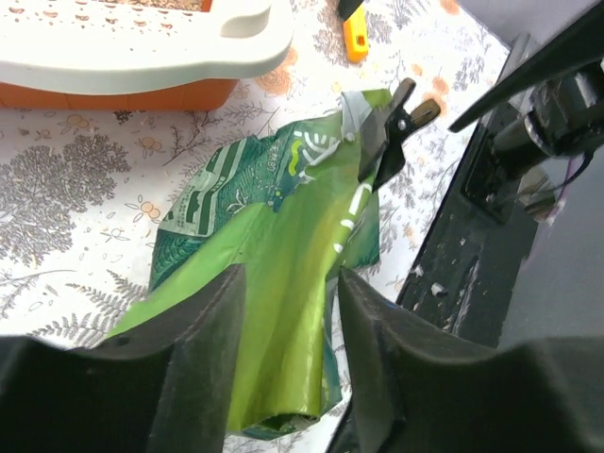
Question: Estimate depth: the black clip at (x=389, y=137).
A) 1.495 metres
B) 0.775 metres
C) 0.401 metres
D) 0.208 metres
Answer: D

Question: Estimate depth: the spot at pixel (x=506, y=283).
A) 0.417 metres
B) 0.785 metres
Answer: A

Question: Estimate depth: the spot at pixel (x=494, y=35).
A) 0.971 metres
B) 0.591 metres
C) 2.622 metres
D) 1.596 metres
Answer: B

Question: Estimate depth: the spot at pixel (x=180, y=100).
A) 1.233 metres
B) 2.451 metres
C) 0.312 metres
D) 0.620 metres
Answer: C

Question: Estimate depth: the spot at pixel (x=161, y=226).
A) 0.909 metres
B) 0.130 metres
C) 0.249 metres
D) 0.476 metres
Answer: C

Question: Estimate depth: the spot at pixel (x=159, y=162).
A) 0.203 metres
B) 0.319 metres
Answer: B

